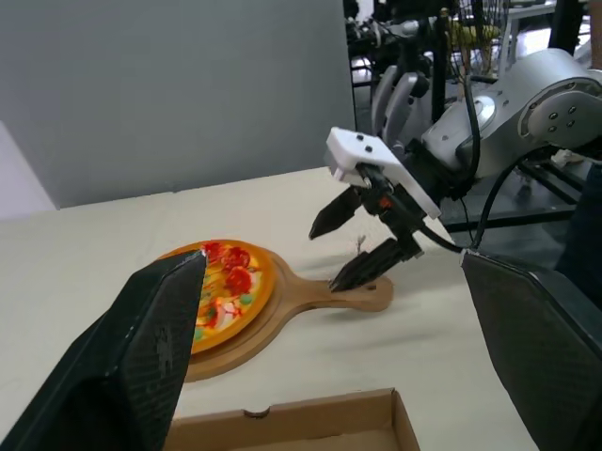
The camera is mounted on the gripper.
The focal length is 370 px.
deeper object, the pizza at <221, 291> vs the surface at <385, 433>	the pizza at <221, 291>
Euclidean distance the box wall at <309, 424> to the surface at <378, 321>	12 cm
3D distance between the pizza at <221, 291> and the surface at <406, 254>	18 cm
Euclidean distance the surface at <385, 433> to the surface at <331, 150>	20 cm
